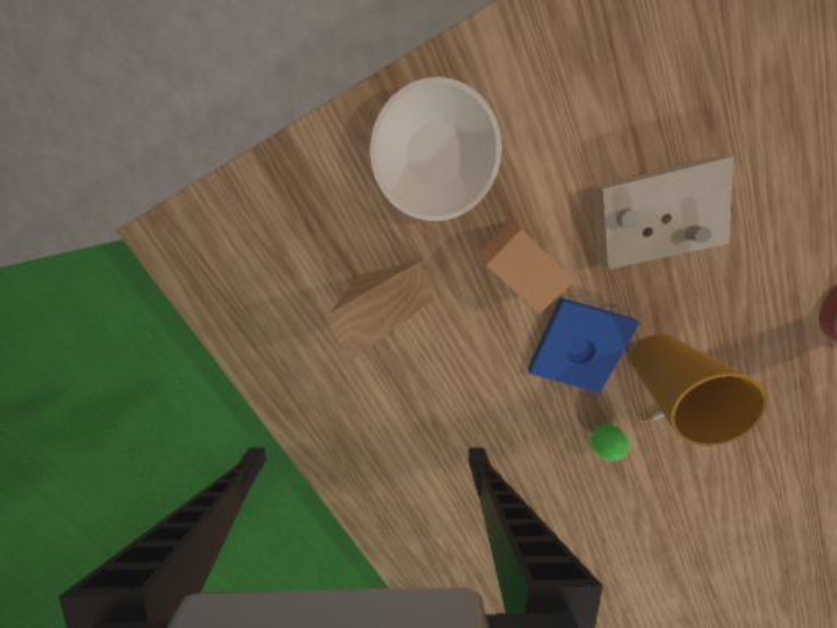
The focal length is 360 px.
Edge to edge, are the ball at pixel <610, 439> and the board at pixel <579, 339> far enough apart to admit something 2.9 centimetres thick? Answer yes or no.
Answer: yes
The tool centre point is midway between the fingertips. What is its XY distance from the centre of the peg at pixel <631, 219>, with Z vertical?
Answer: 22.1 centimetres
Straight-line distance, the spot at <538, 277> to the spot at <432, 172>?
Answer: 14.7 centimetres
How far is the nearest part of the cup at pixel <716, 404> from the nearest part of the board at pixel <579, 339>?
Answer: 1.6 centimetres
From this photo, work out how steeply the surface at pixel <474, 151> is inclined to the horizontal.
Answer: 41 deg
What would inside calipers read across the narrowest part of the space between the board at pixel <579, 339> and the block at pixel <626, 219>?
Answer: 4.7 centimetres
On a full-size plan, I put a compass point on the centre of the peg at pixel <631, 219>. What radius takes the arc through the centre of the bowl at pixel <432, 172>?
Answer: 18.9 centimetres
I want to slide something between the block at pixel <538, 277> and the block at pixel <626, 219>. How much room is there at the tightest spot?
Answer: 4.2 centimetres
